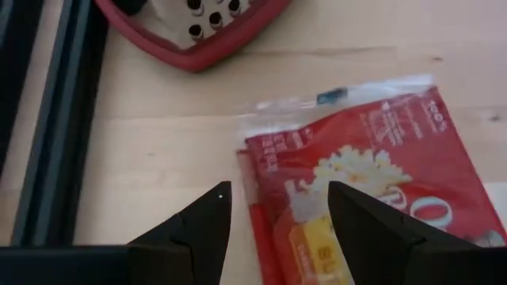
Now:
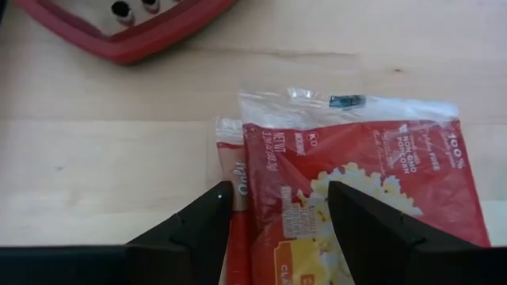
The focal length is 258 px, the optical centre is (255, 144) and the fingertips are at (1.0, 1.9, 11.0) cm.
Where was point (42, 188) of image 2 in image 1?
[140, 169]
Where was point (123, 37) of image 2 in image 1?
[194, 50]
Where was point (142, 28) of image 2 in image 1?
[208, 42]
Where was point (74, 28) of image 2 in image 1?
[158, 46]
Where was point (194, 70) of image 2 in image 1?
[249, 72]
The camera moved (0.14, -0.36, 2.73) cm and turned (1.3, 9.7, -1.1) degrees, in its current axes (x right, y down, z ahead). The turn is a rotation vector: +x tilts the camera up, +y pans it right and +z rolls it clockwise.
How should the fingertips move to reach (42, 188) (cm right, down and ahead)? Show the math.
Same point in image 1: (140, 169)
Lens distortion: small
With the camera's turn undone = (140, 169) rotated by (-1.3, -9.7, 1.1) degrees = (82, 175)
Disparity in x = 82 - 42 = 40 px
Pixels from centre = 82 - 255 = -173 px
Depth = (focal length * move right - pixels from centre * move ahead) / disparity = (258 * 0.14 - (-173) * 2.73) / 40 = (36.12 - (-472.29)) / 40 = 508.41 / 40 = 12.7 cm
Right of the camera: about -10.7 cm
Down from the camera: about 2.2 cm
From the fingertips = (right, down, depth) - fingertips = (-10.7, 2.2, 12.7) - (1.0, 1.9, 11.0) = (-11.7, 0.3, 1.7) cm
Would the fingertips close on that exact spot? no
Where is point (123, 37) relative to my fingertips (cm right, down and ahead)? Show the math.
Same point in image 1: (194, 50)
Lens distortion: small
With the camera's turn undone = (194, 50) rotated by (-1.3, -9.7, 1.1) degrees = (148, 50)
Disparity in x = 148 - 123 = 25 px
Pixels from centre = 148 - 255 = -107 px
Depth = (focal length * move right - pixels from centre * move ahead) / disparity = (258 * 0.14 - (-107) * 2.73) / 25 = (36.12 - (-292.11)) / 25 = 328.23 / 25 = 13.1 cm
Right of the camera = (x - centre x) * depth / focal length = (123 - 255) * 13.1 / 258 = -6.7 cm
Down from the camera = (y - centre y) * depth / focal length = (37 - 144) * 13.1 / 258 = -5.4 cm
From the fingertips = (right, down, depth) - fingertips = (-6.7, -5.4, 13.1) - (1.0, 1.9, 11.0) = (-7.7, -7.3, 2.1) cm
Would the fingertips close on that exact spot? no
